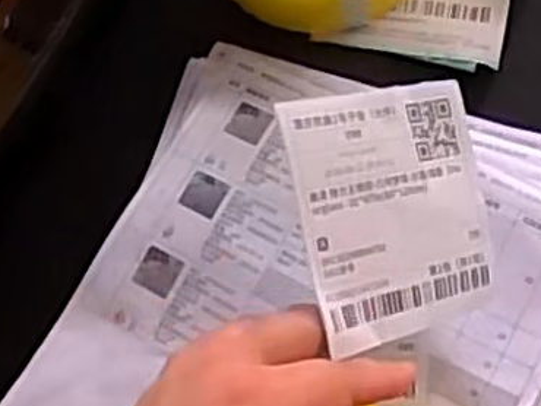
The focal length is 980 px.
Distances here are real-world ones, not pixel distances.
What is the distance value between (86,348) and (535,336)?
20.7cm

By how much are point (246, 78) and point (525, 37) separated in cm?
14.7

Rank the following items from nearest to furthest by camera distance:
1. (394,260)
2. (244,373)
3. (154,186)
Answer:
(244,373), (394,260), (154,186)

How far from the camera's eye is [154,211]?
0.48 metres

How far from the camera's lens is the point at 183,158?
489 millimetres

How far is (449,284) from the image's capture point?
41.6cm

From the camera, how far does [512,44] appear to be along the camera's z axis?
50.2 cm

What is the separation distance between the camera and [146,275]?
47.4 cm

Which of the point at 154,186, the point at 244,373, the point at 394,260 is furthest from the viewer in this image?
the point at 154,186

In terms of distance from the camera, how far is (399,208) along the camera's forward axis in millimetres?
403

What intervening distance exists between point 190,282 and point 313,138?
122mm

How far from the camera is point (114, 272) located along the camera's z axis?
0.48 m

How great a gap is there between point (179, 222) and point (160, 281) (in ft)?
0.10

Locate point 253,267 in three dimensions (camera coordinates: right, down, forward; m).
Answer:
(-0.008, 0.031, 0.470)

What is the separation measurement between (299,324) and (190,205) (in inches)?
4.87

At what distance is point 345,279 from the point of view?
0.38 m

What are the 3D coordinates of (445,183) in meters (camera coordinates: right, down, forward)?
(0.074, -0.008, 0.417)

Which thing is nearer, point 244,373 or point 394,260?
point 244,373

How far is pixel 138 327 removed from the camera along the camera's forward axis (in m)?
0.47

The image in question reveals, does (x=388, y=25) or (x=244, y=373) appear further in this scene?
(x=388, y=25)

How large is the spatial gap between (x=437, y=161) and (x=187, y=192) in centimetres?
13.0

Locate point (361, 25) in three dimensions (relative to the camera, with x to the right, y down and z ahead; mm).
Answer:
(48, -93, 512)
